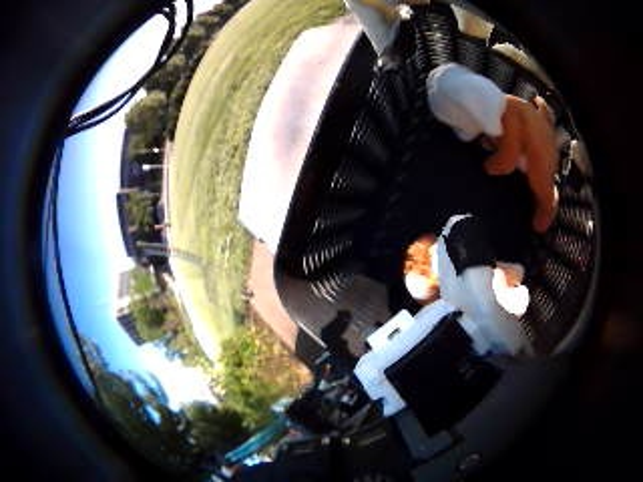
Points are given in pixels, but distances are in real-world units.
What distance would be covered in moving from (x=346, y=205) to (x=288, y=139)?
0.21 m

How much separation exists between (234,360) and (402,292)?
208.2 cm

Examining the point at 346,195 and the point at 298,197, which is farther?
the point at 346,195

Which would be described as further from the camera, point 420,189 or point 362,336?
point 420,189

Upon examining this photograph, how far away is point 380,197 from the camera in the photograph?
0.19 metres

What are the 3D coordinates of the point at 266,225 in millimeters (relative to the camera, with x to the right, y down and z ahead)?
(-132, -27, 358)

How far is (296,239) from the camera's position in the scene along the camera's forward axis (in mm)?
119

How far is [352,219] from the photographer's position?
17.8 cm

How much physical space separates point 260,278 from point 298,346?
0.84m

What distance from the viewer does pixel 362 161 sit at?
12.8 cm

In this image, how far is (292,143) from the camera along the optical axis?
0.844ft

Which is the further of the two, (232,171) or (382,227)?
(232,171)

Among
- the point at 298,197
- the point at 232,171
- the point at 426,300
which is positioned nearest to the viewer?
the point at 298,197

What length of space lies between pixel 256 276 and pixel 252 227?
1.30 m

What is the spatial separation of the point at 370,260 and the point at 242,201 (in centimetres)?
37.9

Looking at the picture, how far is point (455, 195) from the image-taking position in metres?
0.14

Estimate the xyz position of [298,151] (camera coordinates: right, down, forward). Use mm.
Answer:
(-40, -156, 254)

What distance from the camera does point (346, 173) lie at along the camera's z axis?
0.396ft

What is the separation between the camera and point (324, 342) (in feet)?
0.35

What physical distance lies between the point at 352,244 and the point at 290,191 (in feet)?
0.53

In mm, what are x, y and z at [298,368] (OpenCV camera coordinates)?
(-266, 1580, 1453)

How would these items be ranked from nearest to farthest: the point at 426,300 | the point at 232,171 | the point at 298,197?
the point at 298,197, the point at 426,300, the point at 232,171

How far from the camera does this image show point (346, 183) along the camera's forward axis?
0.13m
